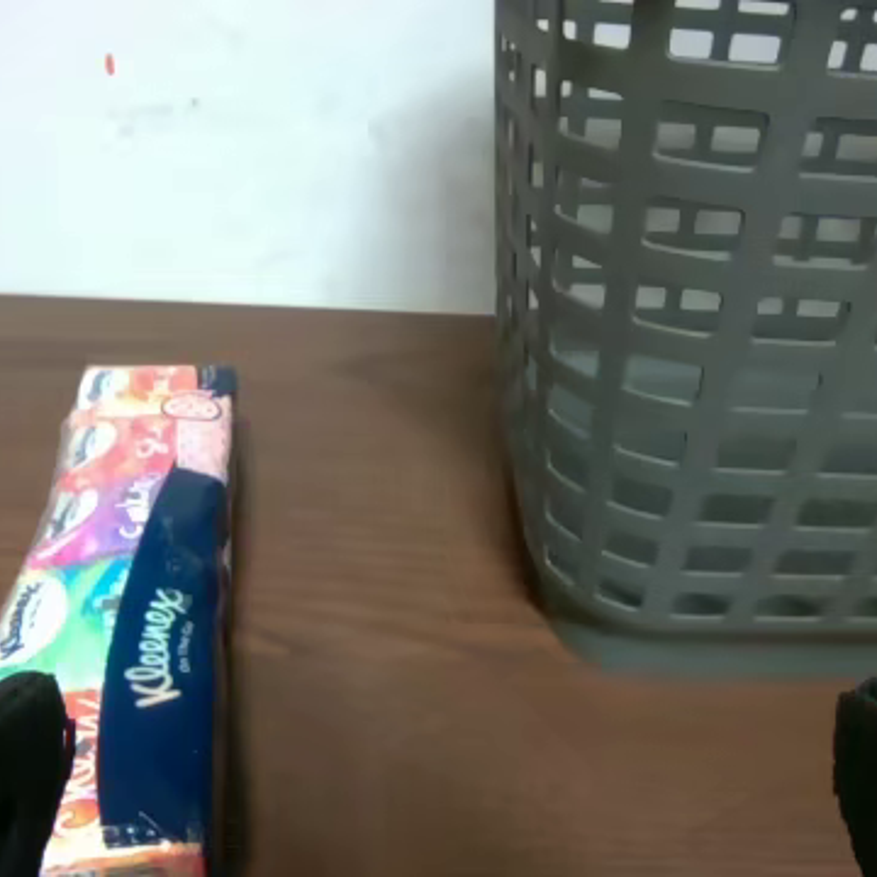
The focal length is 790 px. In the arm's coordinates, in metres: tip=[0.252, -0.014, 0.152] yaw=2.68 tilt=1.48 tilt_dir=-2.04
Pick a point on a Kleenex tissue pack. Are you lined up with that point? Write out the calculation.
Kleenex tissue pack: pixel (142, 619)
Where the gripper would land, going straight down: below the image
Error right in the image ≈ -0.091 m
Error up in the image ≈ 0.121 m
Image right, in the arm's axes = (cos(yaw), sin(yaw)) = (cos(2.68), sin(2.68)) = (-0.895, 0.445)
Image up, in the arm's axes = (-sin(yaw), cos(yaw)) = (-0.445, -0.895)
Move = error right × image right + error up × image up = -0.091 × (-0.895, 0.445) + 0.121 × (-0.445, -0.895) = (0.028, -0.149) m
Target = tip + move = (0.252, -0.014) + (0.028, -0.149) = (0.280, -0.163) m
Length of the move = √(0.028² + (-0.149)²) = 0.152 m
Lined up (within 0.02 m)? 0.152 ≥ 0.02, so no
